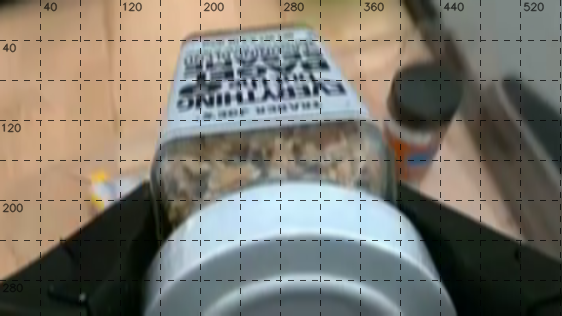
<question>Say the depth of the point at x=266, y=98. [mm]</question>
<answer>97 millimetres</answer>
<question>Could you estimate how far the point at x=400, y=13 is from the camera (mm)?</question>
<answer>506 millimetres</answer>
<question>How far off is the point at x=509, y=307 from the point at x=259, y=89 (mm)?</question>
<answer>56 millimetres</answer>
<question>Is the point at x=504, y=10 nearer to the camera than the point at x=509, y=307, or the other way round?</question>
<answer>the point at x=509, y=307</answer>
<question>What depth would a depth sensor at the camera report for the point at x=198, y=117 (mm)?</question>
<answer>92 millimetres</answer>
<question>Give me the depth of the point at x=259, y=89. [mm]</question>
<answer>101 millimetres</answer>
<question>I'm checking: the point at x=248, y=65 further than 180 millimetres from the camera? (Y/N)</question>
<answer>N</answer>
